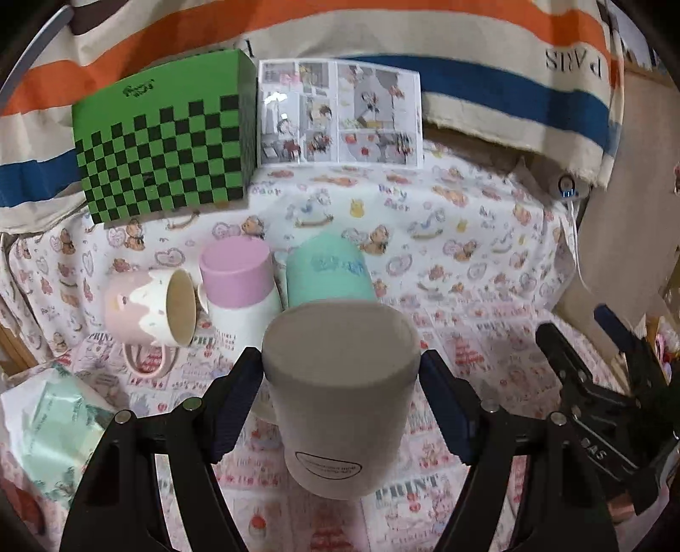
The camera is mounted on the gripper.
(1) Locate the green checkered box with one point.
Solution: (x=161, y=144)
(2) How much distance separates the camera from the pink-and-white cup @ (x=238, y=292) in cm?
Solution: It's roughly 19.9 centimetres from the lens.
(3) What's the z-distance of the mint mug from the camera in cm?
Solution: Maybe 23.2 centimetres.
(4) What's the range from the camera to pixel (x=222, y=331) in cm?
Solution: The camera is 21.9 centimetres from pixel (x=222, y=331).
